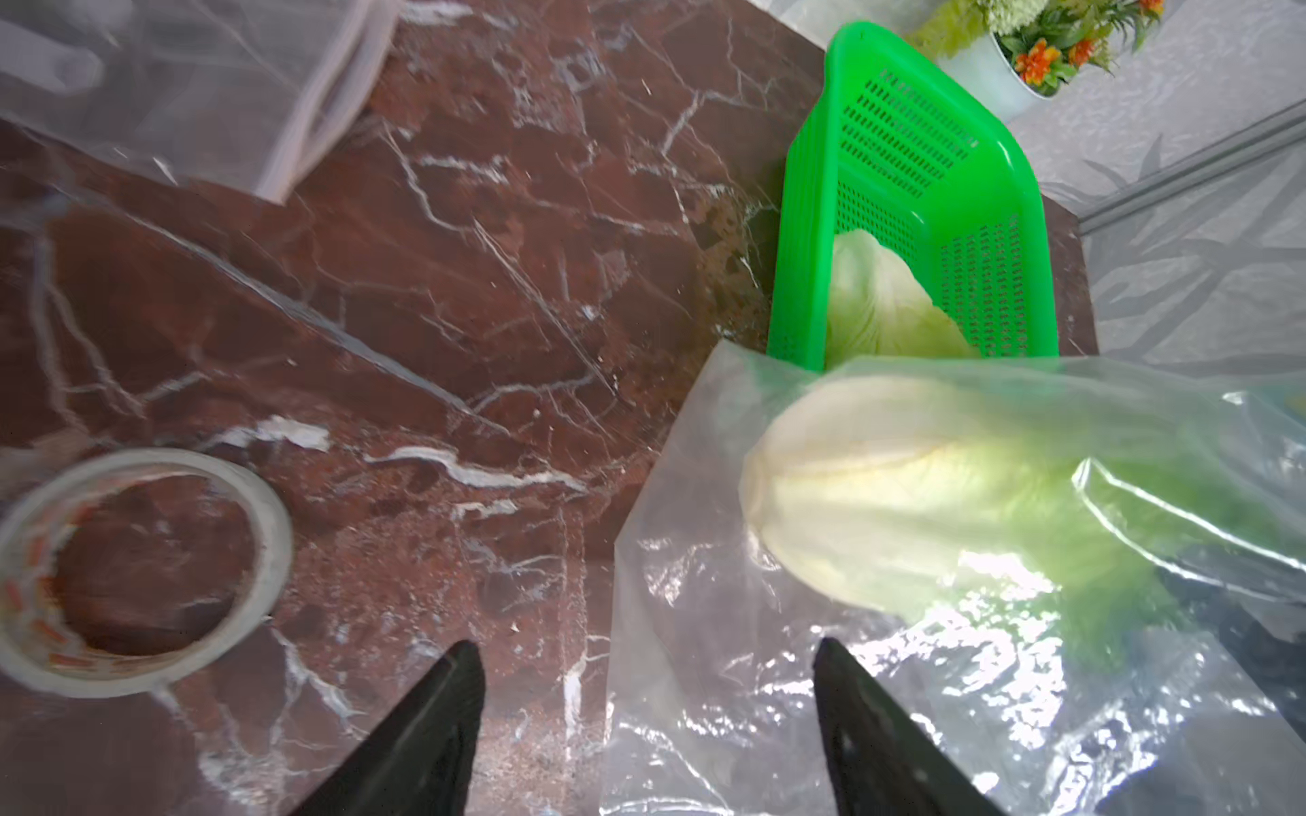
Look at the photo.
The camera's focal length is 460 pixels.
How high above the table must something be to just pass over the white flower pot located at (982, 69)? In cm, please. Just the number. 11.6
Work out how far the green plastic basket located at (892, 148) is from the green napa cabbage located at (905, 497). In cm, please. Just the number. 41.7
